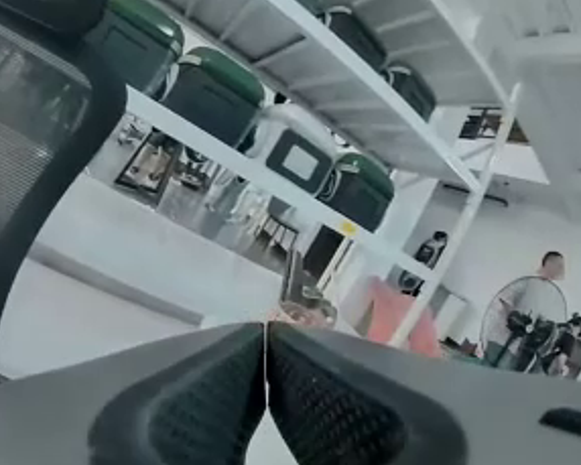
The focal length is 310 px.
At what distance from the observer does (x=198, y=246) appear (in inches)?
56.60

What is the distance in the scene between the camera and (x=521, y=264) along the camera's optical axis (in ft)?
14.609

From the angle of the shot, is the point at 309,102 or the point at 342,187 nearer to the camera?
the point at 342,187

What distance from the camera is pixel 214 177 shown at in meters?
5.133

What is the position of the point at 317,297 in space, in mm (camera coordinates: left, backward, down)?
(-40, -454, 95)

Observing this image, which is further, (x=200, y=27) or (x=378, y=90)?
(x=200, y=27)

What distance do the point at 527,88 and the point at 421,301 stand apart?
7.754 ft

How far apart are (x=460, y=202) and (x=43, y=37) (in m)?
6.331

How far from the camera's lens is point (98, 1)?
282mm

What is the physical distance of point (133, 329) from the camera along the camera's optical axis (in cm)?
128.7

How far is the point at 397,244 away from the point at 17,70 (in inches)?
75.52

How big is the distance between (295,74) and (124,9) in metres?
0.719

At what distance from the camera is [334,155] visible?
1.110m

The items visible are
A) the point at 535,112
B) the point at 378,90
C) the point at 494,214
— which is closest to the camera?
the point at 378,90

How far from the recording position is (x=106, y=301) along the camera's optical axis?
4.320 ft

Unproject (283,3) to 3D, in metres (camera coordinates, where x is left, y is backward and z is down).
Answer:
(0.010, -0.671, -0.603)

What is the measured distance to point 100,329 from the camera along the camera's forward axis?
117.0 centimetres

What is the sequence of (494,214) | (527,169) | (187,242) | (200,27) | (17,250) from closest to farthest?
(17,250)
(200,27)
(187,242)
(527,169)
(494,214)

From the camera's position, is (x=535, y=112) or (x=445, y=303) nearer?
(x=535, y=112)

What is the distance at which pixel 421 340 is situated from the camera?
2.053m

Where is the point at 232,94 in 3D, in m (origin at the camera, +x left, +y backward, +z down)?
(0.176, -0.864, -0.421)

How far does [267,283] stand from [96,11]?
139.5 cm

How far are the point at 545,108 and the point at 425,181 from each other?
2.016 m
